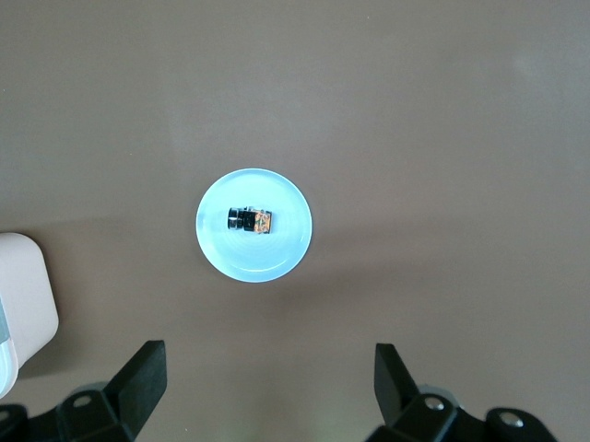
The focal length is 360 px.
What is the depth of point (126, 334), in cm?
61.2
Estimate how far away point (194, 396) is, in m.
0.632
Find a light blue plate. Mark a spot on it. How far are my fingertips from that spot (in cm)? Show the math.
Where the fingertips would meet: at (273, 352), depth ≈ 16.4 cm
Light blue plate: at (249, 257), depth ≈ 58.9 cm
Forward = object depth - fingertip depth = 58.9 - 16.4 = 42.5 cm
Right of the fingertips ≈ -6.8 cm
Down from the fingertips ≈ -0.2 cm
Total distance = √(forward² + right² + down²) = √(42.5² + (-6.8)² + (-0.2)²) = 43.0 cm
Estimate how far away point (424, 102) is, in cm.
55.9
